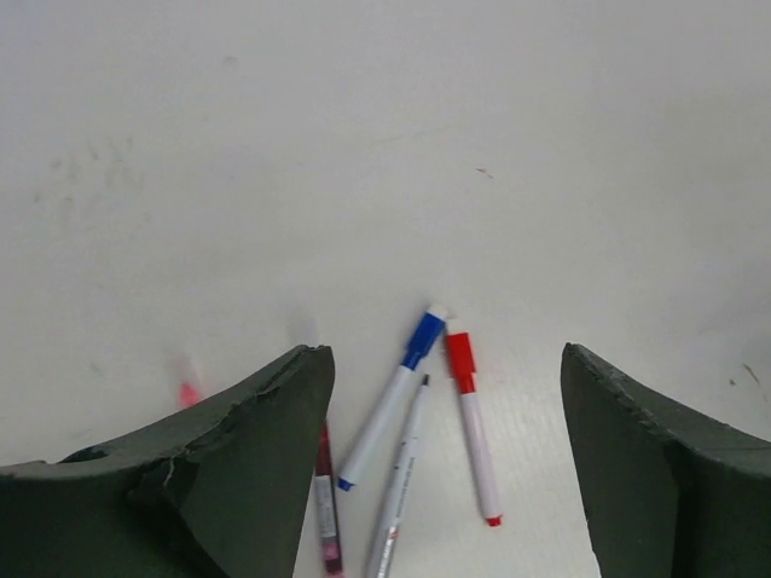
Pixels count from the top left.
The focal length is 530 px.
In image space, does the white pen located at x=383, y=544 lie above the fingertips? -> no
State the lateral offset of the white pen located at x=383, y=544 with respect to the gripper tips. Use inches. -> left: 1.2
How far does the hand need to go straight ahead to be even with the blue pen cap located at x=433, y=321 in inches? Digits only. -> 3.6
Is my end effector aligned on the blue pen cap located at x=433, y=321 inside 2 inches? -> no
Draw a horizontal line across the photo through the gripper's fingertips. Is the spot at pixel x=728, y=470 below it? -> yes
